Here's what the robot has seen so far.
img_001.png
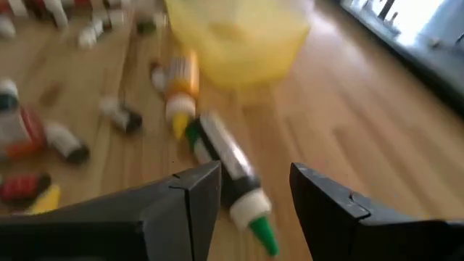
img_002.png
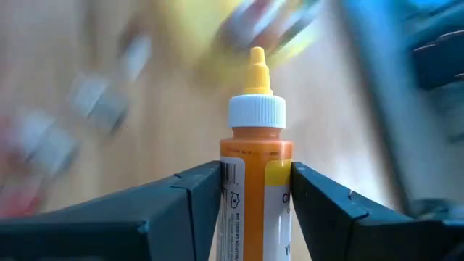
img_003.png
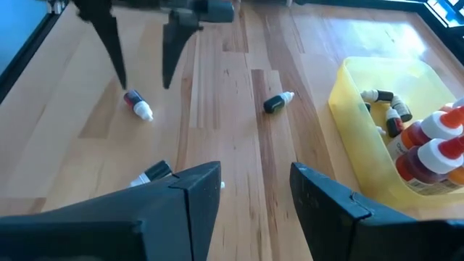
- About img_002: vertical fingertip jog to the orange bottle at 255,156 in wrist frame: Up: 1.4 cm.
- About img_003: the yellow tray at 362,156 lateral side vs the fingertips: Right.
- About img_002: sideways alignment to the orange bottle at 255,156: Left: 0.3 cm.
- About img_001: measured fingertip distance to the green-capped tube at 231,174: 6.0 cm.
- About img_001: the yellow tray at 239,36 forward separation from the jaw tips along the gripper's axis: 17.0 cm.
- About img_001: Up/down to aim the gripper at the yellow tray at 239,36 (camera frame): Up.
